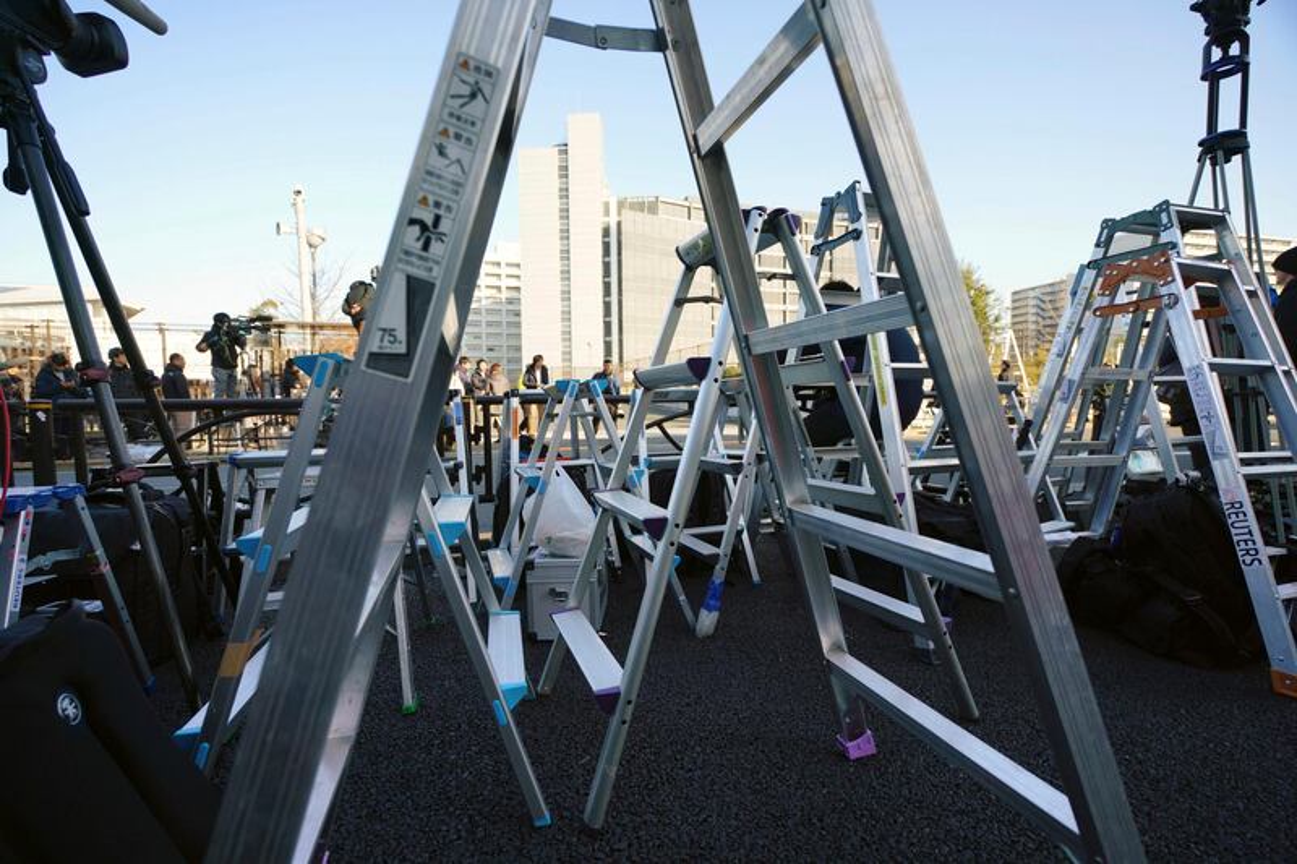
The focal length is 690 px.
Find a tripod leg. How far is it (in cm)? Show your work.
Location: (102, 389)
Edge pixels: (15, 102), (195, 705)
Apparent span = sqrt((195 - 15)^2 + (705 - 102)^2) = 629 px
Real span: about 121.0 cm
Distance = focal length * real span / apparent span = 690 * 121.0 / 629 = 132.7 cm
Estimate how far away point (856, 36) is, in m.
0.76
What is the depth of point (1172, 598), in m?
1.82
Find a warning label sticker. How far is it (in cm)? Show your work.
Location: (432, 213)
Edge pixels: (386, 372), (480, 60)
Apparent span = sqrt((480 - 386)^2 + (372 - 60)^2) = 326 px
Real span: about 30.3 cm
Distance = focal length * real span / apparent span = 690 * 30.3 / 326 = 64.1 cm
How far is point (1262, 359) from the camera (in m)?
1.87
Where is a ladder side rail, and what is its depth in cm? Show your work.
Location: (261, 571)
Edge pixels: (203, 772), (326, 357)
Apparent span = sqrt((326 - 203)^2 + (772 - 357)^2) = 433 px
Real span: about 76.4 cm
Distance = focal length * real span / apparent span = 690 * 76.4 / 433 = 121.7 cm
